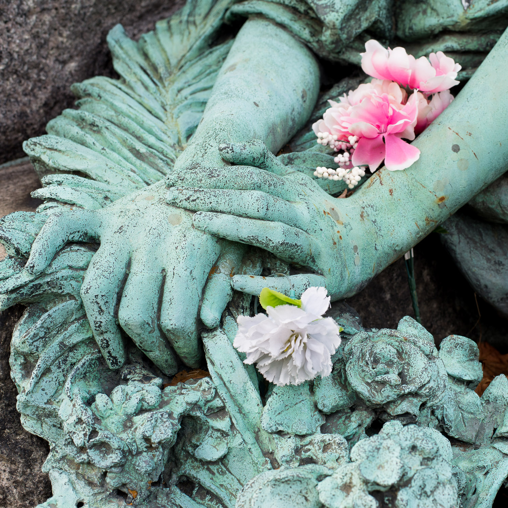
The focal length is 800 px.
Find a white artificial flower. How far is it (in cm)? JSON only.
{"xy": [291, 339], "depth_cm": 48.9}
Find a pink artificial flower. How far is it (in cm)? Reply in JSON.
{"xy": [410, 67], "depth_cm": 61.5}
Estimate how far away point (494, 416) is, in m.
0.57
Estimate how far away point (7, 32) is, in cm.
71.5
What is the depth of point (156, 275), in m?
0.52
